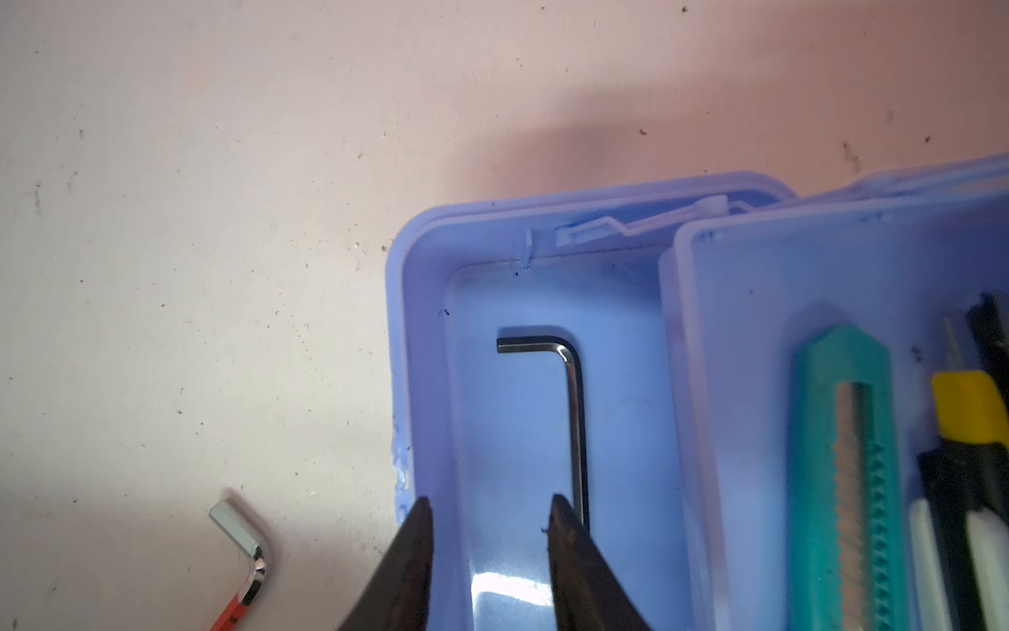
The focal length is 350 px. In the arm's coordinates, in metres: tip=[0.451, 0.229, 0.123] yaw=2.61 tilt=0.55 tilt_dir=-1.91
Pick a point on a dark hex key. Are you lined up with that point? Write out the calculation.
Dark hex key: pixel (576, 416)
Going straight down, the gripper lands at: (502, 424)
Gap right in the picture ~ 0.040 m
Gap up in the picture ~ 0.005 m
Picture right, in the arm's axes = (cos(yaw), sin(yaw)) = (cos(2.61), sin(2.61)) = (-0.862, 0.507)
Picture up, in the arm's axes = (-sin(yaw), cos(yaw)) = (-0.507, -0.862)
Move = gap right * picture right + gap up * picture up = 0.040 * (-0.862, 0.507) + 0.005 * (-0.507, -0.862) = (-0.037, 0.016) m
New position = tip + move = (0.451, 0.229) + (-0.037, 0.016) = (0.414, 0.245) m
Length of the move = sqrt((-0.037)**2 + 0.016**2) = 0.040 m
Lined up (within 0.02 m)? 0.040 >= 0.02, so no
